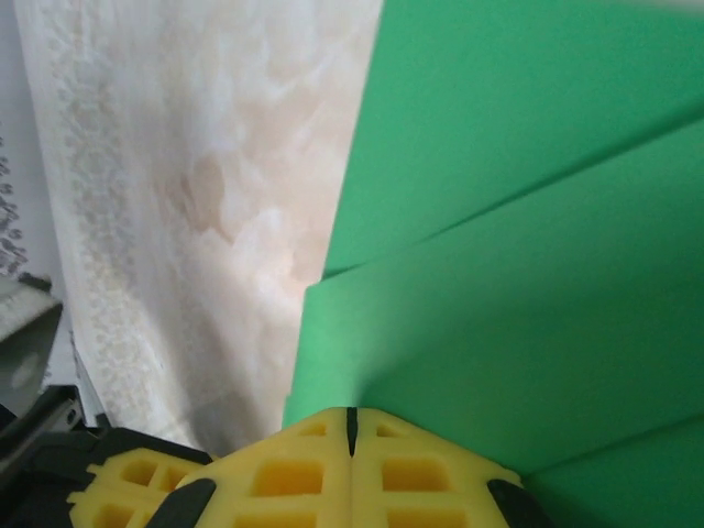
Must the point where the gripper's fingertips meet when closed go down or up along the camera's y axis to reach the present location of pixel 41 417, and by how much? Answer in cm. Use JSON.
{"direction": "down", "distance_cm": 2.1}

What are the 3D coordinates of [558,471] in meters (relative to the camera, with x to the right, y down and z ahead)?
(0.030, 0.029, 0.062)

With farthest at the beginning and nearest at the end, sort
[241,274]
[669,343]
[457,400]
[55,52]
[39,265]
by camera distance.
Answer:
[39,265], [55,52], [241,274], [457,400], [669,343]

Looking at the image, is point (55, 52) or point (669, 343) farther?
point (55, 52)

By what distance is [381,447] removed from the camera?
0.07 meters

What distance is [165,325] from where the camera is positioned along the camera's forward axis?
0.707ft

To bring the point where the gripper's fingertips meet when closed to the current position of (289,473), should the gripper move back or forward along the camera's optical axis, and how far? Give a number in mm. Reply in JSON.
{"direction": "back", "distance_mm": 21}

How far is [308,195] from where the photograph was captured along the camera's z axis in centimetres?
9.9

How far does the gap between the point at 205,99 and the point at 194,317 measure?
0.09 meters

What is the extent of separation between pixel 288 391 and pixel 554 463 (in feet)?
0.26

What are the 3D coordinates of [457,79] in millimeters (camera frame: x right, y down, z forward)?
(15, -27, 62)

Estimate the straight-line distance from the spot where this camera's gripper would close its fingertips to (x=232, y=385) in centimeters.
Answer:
7.9

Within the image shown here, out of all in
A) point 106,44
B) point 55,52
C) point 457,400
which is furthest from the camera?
point 55,52

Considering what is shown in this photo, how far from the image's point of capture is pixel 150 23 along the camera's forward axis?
15.9cm

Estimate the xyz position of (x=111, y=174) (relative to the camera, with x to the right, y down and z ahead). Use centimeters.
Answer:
(-14.0, -5.5, 25.0)

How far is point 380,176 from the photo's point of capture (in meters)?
0.08

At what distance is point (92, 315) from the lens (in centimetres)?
41.5

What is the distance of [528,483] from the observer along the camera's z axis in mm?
66

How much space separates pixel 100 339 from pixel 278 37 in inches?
15.62

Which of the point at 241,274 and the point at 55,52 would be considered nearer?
the point at 241,274

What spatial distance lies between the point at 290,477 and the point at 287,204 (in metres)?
0.06

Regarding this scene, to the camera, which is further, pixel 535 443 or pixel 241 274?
pixel 241 274

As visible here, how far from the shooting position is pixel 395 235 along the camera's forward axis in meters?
0.08

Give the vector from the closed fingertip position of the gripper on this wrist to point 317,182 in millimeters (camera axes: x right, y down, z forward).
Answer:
(-8, -54, 2)

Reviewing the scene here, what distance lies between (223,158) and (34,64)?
1.456 ft

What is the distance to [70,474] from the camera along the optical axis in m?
0.14

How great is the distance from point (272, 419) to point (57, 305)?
0.245 ft
